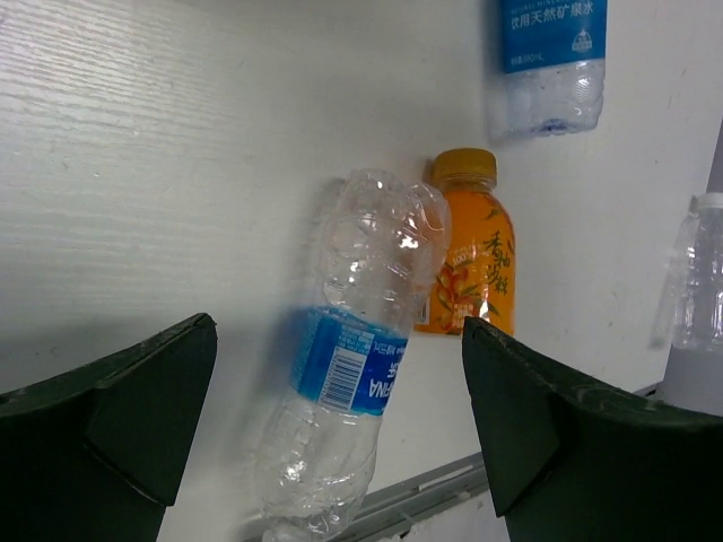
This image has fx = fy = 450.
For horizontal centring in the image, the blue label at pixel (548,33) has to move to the left.
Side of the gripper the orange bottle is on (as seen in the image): right
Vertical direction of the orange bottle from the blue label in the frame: down
